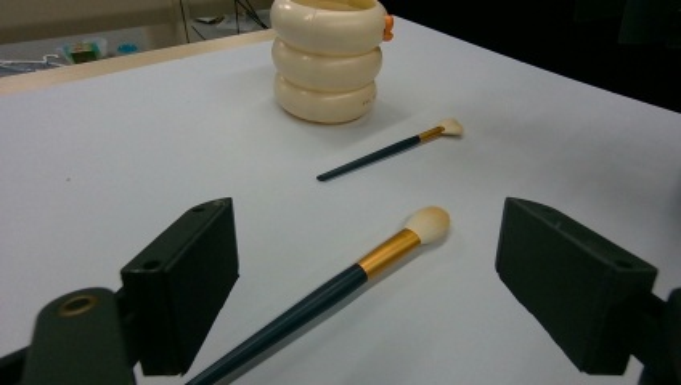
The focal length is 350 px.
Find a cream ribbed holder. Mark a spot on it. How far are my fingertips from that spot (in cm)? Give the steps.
Where the fingertips would meet: pixel (372, 212), depth ≈ 11.2 cm
Cream ribbed holder: pixel (331, 31), depth ≈ 26.5 cm
Forward = object depth - fingertip depth = 26.5 - 11.2 = 15.3 cm
Right of the fingertips ≈ -1.6 cm
Down from the fingertips ≈ -13.0 cm
Distance = √(forward² + right² + down²) = √(15.3² + (-1.6)² + (-13.0)²) = 20.1 cm
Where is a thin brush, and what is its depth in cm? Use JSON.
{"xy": [426, 226], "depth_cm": 22.4}
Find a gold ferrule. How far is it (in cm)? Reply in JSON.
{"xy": [391, 251], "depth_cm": 20.9}
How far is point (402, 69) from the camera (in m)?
0.45
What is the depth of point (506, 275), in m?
0.10
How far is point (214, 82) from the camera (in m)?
0.38
